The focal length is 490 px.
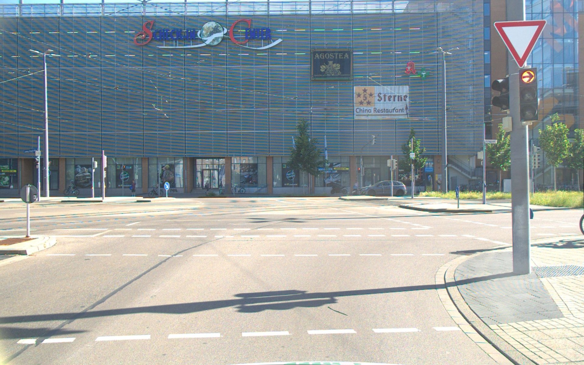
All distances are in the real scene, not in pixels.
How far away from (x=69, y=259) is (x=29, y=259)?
2.49 feet

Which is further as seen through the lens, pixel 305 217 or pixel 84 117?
pixel 84 117

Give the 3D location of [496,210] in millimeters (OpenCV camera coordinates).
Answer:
(9133, 1361, 22429)

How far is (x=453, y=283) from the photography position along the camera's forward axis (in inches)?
300

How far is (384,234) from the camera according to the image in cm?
1379

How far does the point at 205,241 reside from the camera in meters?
12.0

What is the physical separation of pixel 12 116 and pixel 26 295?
218 ft

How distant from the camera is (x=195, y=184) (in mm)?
65452

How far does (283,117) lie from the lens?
6257 cm

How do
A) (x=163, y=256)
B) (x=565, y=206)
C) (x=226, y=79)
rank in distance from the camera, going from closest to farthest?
(x=163, y=256), (x=565, y=206), (x=226, y=79)

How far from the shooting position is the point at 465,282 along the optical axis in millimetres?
7548

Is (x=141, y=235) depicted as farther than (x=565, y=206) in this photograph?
No

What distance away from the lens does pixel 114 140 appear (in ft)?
207

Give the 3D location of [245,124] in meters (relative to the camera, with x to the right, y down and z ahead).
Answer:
(-6.56, -6.72, 62.89)

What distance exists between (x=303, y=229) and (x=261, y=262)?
5.74 metres

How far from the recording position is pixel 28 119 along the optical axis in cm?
6329

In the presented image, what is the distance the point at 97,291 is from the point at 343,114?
5721cm

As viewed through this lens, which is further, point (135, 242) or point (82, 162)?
point (82, 162)

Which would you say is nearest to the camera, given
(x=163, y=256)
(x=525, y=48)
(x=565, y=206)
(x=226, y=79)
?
(x=525, y=48)

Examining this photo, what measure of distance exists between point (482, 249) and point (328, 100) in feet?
172

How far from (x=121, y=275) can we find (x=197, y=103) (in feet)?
187

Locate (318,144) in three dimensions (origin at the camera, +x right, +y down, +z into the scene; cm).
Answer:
(282, -422, 6251)

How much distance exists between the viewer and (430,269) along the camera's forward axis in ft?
28.6
